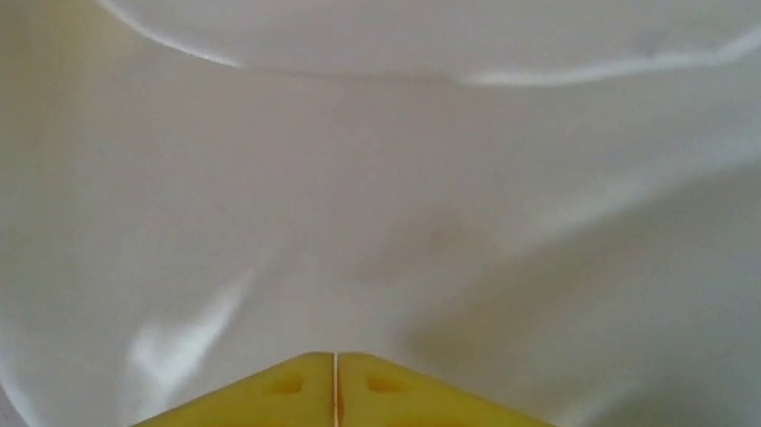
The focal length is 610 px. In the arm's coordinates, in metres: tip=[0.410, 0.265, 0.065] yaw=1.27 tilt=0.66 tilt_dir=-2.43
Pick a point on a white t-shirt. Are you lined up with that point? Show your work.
White t-shirt: pixel (378, 215)
Going straight down, the gripper lands at: (443, 300)
Gap right in the picture ≈ -0.016 m
Gap up in the picture ≈ 0.016 m
Picture right, in the arm's axes = (cos(yaw), sin(yaw)) = (cos(1.27), sin(1.27)) = (0.296, 0.955)
Picture up, in the arm's axes = (-sin(yaw), cos(yaw)) = (-0.955, 0.296)
Move = gap right * picture right + gap up * picture up = -0.016 * (0.296, 0.955) + 0.016 * (-0.955, 0.296) = (-0.020, -0.011) m
Goal = tip + move = (0.410, 0.265) + (-0.020, -0.011) = (0.390, 0.254) m
Length of the move = sqrt((-0.020)^2 + (-0.011)^2) = 0.023 m
Lined up (within 0.02 m)? 0.023 >= 0.02, so no
